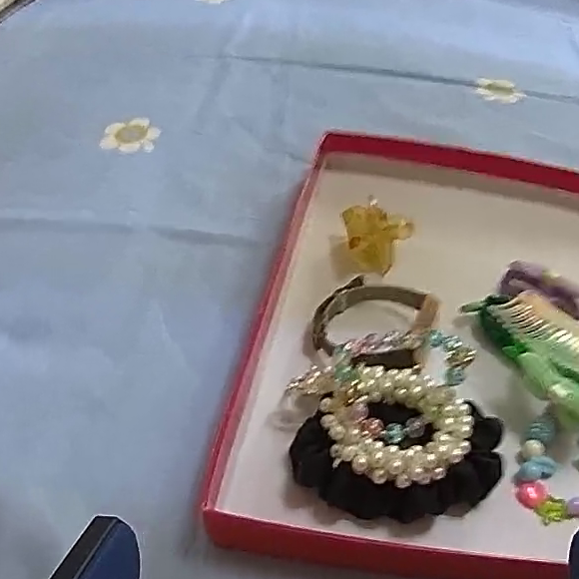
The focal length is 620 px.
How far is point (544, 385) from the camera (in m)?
0.268
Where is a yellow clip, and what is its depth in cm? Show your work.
Location: (372, 234)
Edge pixels: (355, 264), (383, 209)
Apparent size = sqrt((383 - 355)^2 + (264 - 209)^2) = 62 px
Physical size: about 3.6 cm
Distance = focal length * physical size / apparent size = 620 * 3.6 / 62 = 36.0 cm
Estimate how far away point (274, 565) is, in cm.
22.4
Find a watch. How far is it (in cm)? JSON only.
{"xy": [372, 308], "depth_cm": 32.5}
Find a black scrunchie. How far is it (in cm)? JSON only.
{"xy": [391, 488], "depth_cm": 23.5}
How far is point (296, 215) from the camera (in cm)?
33.3
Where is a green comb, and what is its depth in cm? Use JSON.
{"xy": [556, 353], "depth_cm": 28.4}
